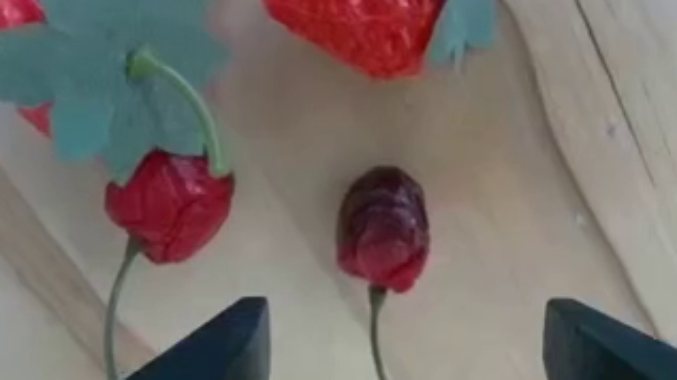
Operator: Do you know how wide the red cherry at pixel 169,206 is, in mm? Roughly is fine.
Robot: 18 mm
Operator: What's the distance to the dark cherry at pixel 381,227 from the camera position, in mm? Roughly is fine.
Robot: 128 mm
